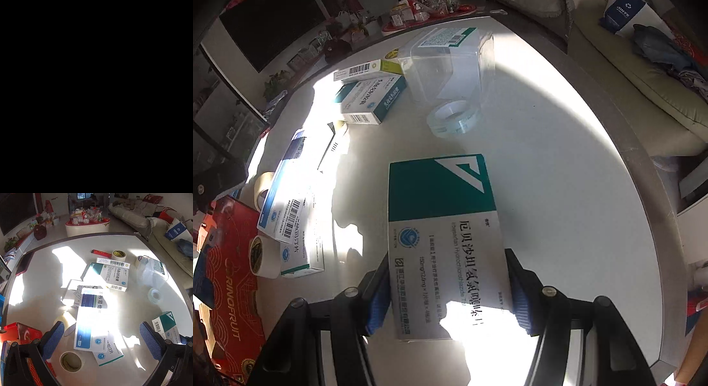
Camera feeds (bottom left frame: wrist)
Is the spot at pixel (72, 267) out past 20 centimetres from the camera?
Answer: yes
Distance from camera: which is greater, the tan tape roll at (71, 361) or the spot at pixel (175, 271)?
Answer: the spot at pixel (175, 271)
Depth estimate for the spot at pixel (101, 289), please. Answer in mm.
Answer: approximately 207 millimetres
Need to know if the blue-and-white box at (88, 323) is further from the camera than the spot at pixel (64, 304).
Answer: no
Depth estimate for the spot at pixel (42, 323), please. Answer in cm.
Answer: approximately 20.0 centimetres
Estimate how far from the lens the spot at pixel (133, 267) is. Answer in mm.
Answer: approximately 296 millimetres
